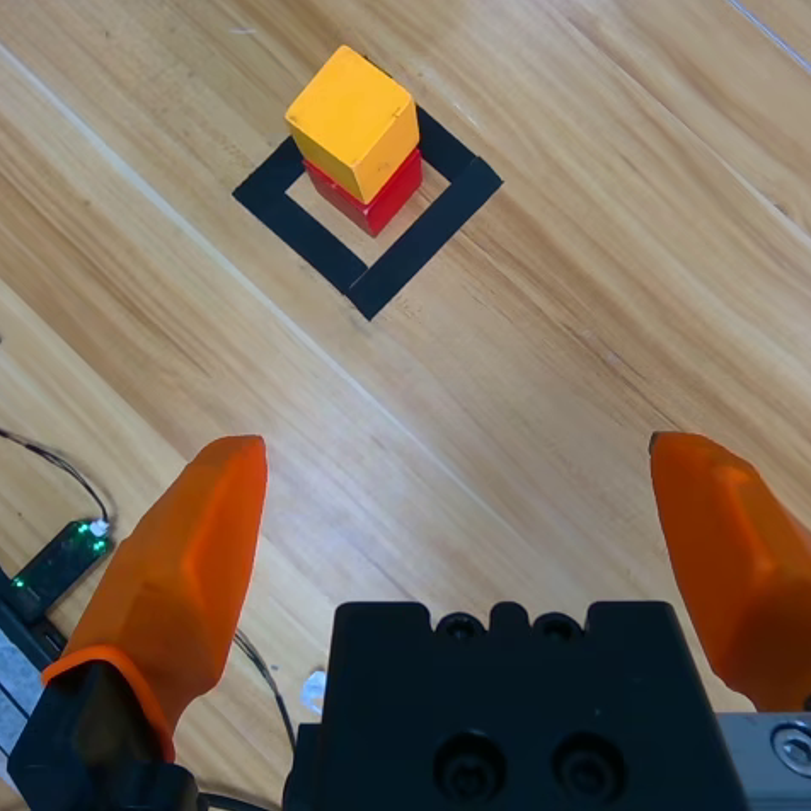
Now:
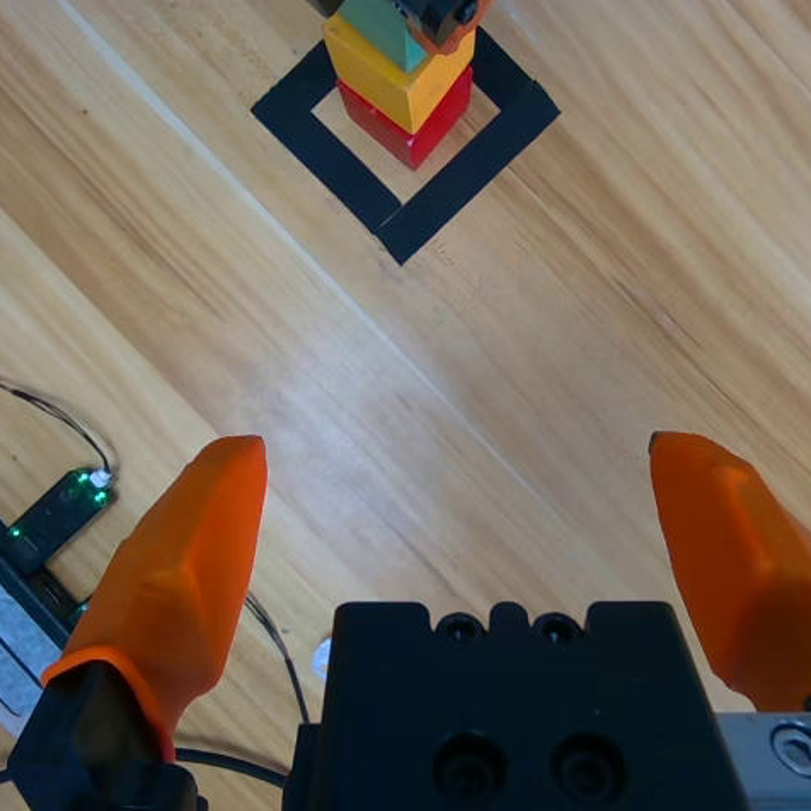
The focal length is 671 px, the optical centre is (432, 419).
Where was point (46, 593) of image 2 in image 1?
[47, 641]
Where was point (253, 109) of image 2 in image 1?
[234, 193]
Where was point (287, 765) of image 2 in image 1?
[278, 802]
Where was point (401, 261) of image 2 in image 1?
[369, 317]
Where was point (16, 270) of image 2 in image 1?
[24, 342]
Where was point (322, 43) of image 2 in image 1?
[291, 134]
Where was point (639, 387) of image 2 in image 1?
[592, 418]
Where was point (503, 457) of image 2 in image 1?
[471, 489]
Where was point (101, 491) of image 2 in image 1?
[100, 540]
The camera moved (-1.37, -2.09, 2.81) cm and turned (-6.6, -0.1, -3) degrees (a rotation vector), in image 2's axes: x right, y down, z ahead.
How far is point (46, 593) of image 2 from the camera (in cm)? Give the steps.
Match in image 1: (47, 641)
Lens distortion: small
Without the rotation = (47, 641) rotated by (6.6, 0.1, 3) degrees = (51, 538)
Shift in y = 538 − 593 = -55 px
Pixels from centre = 538 − 419 = 119 px
Depth = (focal length × move down − pixels from centre × move ahead) ÷ shift = (671 × (-2.09) − 119 × 2.81) ÷ (-55) = (-1402.39 − 334.39) ÷ (-55) = -1736.78 ÷ (-55) = 31.6 cm
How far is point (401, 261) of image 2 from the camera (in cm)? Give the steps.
Match in image 1: (369, 317)
Lens distortion: small
Without the rotation = (369, 317) rotated by (6.6, 0.1, 3) degrees = (376, 233)
Shift in y = 233 − 261 = -28 px
Pixels from centre = 233 − 419 = -186 px
Depth = (focal length × move down − pixels from centre × move ahead) ÷ shift = (671 × (-2.09) − (-186) × 2.81) ÷ (-28) = (-1402.39 − (-522.66)) ÷ (-28) = -879.73 ÷ (-28) = 31.4 cm
